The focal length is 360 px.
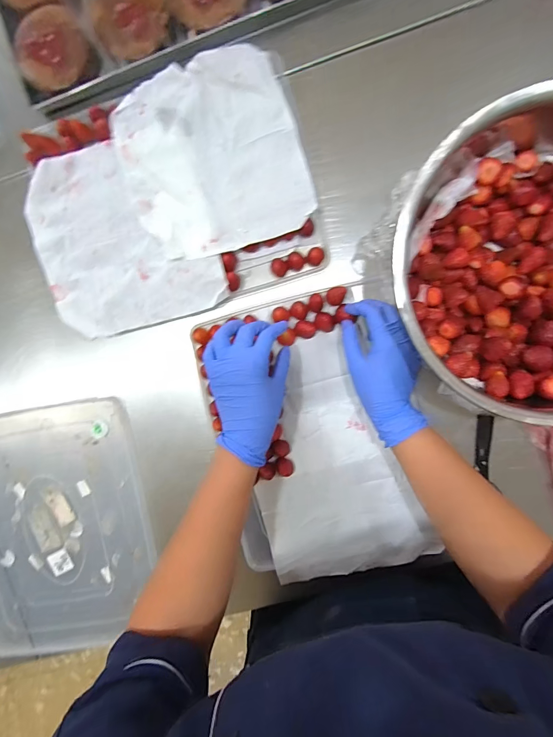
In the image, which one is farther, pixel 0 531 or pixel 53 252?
pixel 0 531

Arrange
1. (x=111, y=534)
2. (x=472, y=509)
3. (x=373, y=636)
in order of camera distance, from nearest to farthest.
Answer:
(x=373, y=636), (x=472, y=509), (x=111, y=534)

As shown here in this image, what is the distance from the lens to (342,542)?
49.7cm

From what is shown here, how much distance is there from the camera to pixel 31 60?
454 millimetres

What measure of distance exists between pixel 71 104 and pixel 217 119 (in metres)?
0.215

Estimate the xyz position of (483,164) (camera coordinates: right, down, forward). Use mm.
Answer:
(230, -227, 406)

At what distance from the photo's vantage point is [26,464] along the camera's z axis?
0.525 meters

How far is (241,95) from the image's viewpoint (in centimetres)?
43.8

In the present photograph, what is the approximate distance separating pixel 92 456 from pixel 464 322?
0.516 metres

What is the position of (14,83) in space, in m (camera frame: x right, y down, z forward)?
(-0.343, -0.373, 0.478)

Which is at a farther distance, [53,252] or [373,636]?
[53,252]

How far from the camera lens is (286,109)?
0.436 metres

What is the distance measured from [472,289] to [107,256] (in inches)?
17.63

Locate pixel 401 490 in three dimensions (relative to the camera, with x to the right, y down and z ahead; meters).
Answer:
(0.168, 0.163, 0.489)

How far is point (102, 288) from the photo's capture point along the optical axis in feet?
1.539

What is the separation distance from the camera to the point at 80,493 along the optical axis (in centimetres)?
52.1

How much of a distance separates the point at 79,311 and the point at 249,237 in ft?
0.794

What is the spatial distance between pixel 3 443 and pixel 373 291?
0.565 metres

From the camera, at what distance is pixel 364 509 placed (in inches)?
19.40

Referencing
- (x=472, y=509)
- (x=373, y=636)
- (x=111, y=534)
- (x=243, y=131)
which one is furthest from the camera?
(x=111, y=534)

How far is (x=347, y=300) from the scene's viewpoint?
1.567ft

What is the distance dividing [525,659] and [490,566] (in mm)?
120
